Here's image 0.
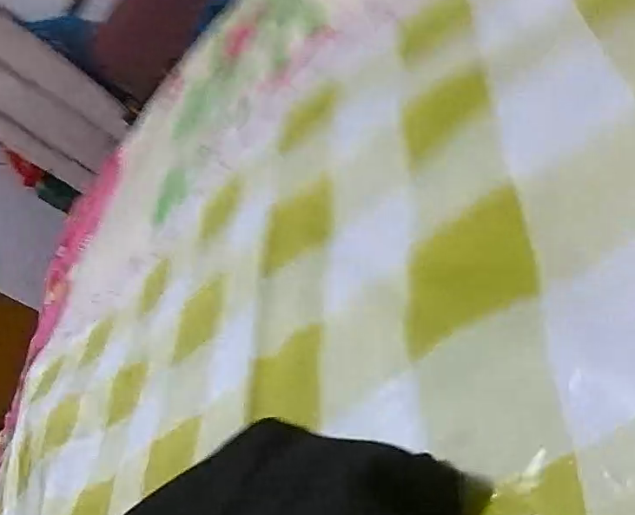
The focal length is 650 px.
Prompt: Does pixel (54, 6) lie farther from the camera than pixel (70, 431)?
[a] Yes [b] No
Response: a

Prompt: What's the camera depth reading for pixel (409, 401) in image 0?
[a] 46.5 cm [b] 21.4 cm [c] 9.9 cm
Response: b

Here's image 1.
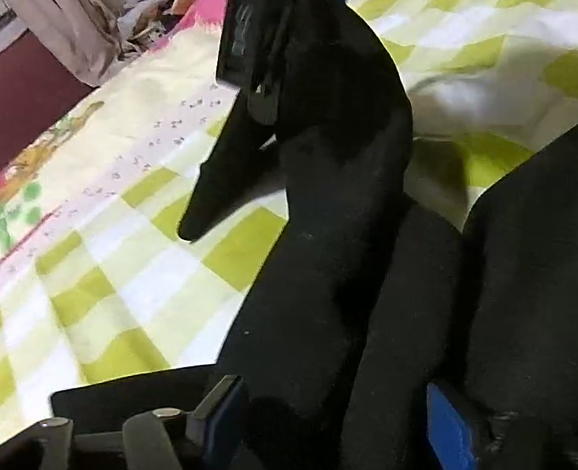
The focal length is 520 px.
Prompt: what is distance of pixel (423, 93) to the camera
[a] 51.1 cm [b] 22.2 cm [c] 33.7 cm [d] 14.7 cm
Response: c

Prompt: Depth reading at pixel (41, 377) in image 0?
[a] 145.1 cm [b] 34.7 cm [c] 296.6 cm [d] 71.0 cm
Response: d

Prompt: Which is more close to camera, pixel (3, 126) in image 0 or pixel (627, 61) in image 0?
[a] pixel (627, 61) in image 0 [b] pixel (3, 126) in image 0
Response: a

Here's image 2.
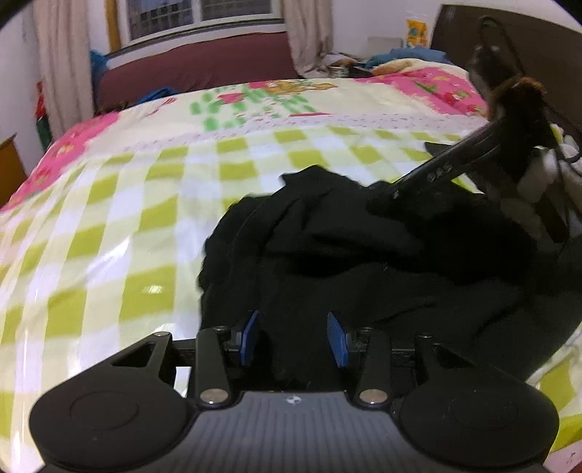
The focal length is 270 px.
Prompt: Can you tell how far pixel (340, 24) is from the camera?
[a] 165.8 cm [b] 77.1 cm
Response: a

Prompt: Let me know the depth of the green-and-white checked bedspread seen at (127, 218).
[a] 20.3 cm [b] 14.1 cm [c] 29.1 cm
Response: c

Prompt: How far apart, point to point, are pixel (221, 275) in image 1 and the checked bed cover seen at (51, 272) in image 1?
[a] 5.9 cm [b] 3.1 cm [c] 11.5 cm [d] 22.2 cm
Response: d

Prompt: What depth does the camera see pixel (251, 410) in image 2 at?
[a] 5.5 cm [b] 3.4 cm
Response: a

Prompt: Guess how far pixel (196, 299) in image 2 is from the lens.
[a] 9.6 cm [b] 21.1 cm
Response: b

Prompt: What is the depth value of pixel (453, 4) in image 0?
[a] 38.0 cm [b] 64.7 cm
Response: a

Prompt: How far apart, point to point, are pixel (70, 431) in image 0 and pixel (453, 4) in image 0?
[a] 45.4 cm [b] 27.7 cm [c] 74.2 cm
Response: a

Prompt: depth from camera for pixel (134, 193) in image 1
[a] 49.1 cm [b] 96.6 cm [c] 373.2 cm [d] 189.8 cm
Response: a

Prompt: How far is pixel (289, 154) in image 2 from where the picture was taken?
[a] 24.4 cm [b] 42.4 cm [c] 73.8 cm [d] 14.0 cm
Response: b

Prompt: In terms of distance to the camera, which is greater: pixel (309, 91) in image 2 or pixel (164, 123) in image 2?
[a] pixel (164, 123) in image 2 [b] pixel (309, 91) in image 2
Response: b

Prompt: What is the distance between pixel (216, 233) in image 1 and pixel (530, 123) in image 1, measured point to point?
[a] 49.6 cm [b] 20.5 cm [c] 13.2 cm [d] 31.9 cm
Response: b

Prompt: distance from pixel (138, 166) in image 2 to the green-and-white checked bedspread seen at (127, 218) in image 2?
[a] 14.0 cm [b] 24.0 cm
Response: a

